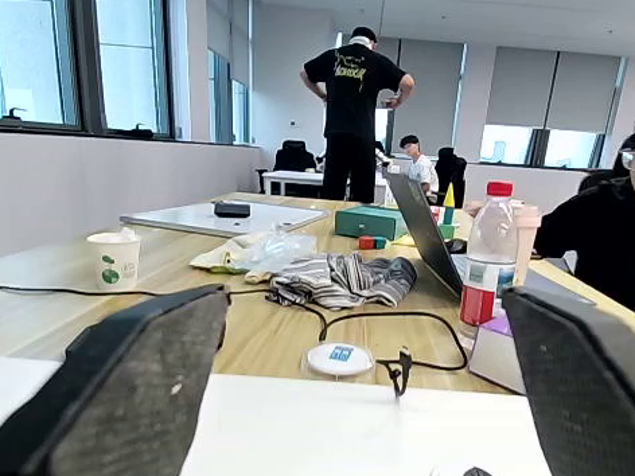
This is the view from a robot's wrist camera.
Looking through the camera, pixel (70, 297) is about 0.615 m away.
Out of pixel (371, 320) and pixel (314, 363), closest to the camera is pixel (314, 363).
Relative to the camera, pixel (499, 340) sits at a depth of 0.439 m.
Comparing pixel (615, 319) and pixel (448, 324), the smaller distance from the camera belongs to pixel (615, 319).
Pixel (237, 281) is at a depth of 0.703 m.
The Euclidean distance from pixel (371, 320) to pixel (448, 324) measures 0.112 m.
Between pixel (314, 363) and pixel (499, 340), the distance is 0.211 m.
